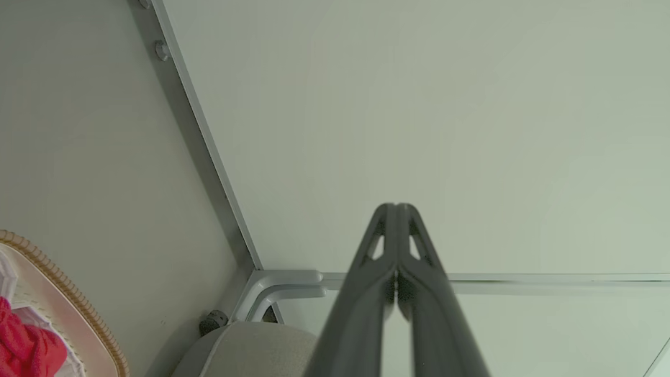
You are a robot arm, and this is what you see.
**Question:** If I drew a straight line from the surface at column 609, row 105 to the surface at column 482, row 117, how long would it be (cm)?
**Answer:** Approx. 23.0 centimeters.

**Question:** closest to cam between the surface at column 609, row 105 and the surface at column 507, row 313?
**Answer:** The surface at column 609, row 105.

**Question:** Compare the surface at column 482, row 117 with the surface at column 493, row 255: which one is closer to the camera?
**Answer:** The surface at column 482, row 117.

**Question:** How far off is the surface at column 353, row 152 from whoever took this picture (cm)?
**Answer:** Approx. 76.4 centimeters.

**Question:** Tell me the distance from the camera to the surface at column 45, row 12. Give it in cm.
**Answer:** Approx. 58.9 centimeters.

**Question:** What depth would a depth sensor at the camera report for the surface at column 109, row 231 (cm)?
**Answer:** Approx. 65.5 centimeters.

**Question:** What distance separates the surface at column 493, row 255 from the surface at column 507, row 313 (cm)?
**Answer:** Approx. 20.6 centimeters.

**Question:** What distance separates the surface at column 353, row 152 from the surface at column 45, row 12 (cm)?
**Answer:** Approx. 54.3 centimeters.

